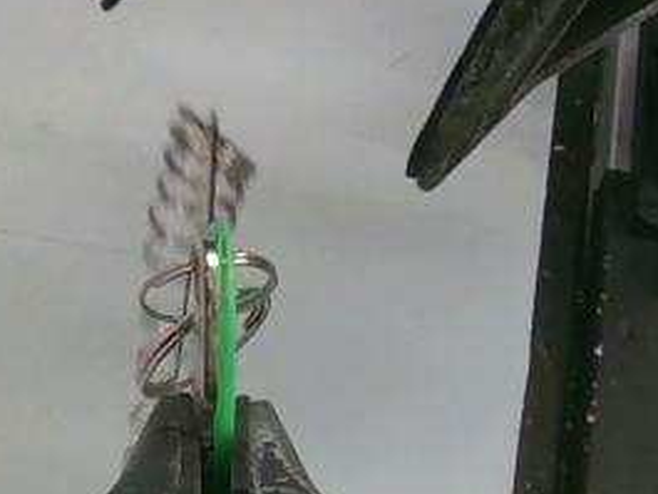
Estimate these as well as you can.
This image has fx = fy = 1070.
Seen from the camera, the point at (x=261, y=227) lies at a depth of 48.3 cm.
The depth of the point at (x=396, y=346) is 46.4 cm.
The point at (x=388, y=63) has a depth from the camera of 54.3 cm.
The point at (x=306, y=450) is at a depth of 43.3 cm.
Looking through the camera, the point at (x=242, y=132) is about 50.8 cm away.
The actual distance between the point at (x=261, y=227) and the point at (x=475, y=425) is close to 12.8 cm.
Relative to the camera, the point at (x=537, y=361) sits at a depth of 47.5 cm.
